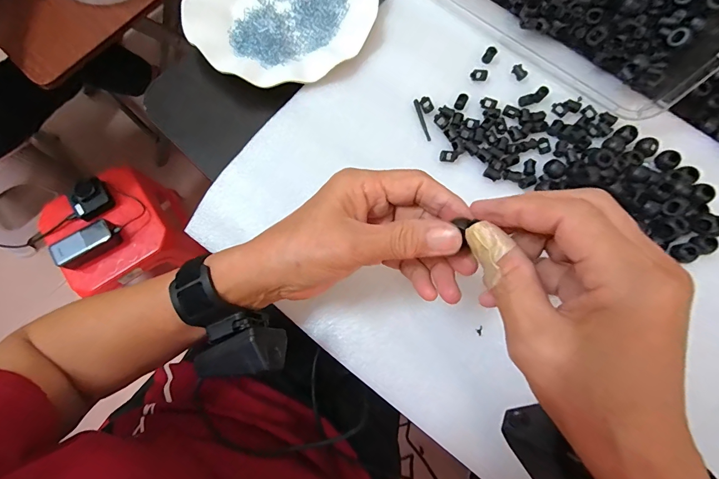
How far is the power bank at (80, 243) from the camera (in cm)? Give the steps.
Edges: (52, 259), (110, 228)
Physical size ~ 13.9 cm
Size in pixels = sqrt((110 - 52)**2 + (259 - 228)**2) = 66 px
Focal length ~ 360 px
Distance = focal length * physical size / size in pixels = 360 * 13.9 / 66 = 75.8 cm
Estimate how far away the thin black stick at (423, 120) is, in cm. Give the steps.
Edges: (415, 99), (431, 141)
Physical size ~ 4.2 cm
Size in pixels = sqrt((431 - 415)**2 + (141 - 99)**2) = 45 px
Distance = focal length * physical size / size in pixels = 360 * 4.2 / 45 = 33.6 cm
